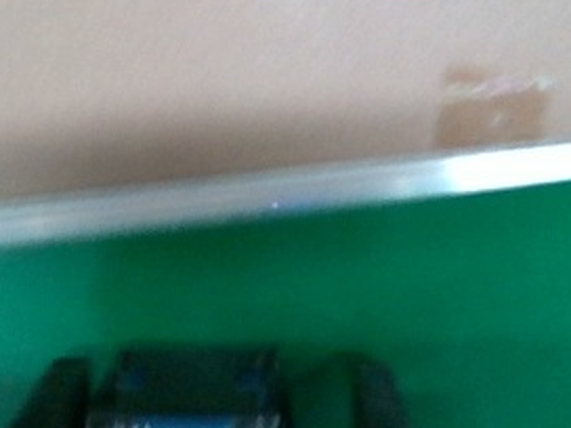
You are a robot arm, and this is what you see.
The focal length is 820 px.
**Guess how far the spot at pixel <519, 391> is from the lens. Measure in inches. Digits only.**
6.4

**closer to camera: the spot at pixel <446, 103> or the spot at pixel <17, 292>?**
spot at pixel <17, 292>

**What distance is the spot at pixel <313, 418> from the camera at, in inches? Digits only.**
6.5

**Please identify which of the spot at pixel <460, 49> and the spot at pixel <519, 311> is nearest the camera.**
spot at pixel <519, 311>

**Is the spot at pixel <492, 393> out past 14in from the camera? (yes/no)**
no

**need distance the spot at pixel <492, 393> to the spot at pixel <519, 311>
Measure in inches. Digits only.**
0.7

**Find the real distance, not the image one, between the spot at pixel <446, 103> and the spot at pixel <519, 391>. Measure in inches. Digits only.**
3.4

